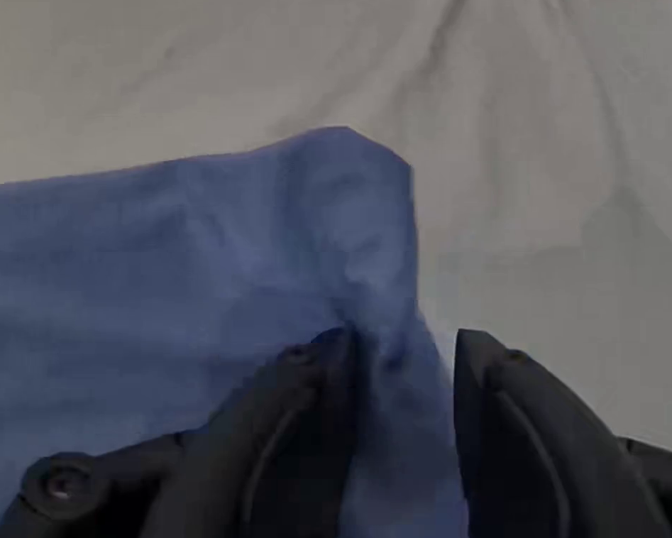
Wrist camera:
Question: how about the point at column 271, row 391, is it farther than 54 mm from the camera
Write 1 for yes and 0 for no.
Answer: 1

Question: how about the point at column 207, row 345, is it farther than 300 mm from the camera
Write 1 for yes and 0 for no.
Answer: 0

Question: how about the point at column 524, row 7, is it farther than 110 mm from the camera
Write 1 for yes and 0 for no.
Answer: 1

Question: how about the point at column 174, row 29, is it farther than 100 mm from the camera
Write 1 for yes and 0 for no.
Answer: 1

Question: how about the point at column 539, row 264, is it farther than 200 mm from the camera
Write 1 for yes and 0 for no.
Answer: 0

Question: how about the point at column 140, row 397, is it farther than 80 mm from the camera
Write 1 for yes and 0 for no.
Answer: 1

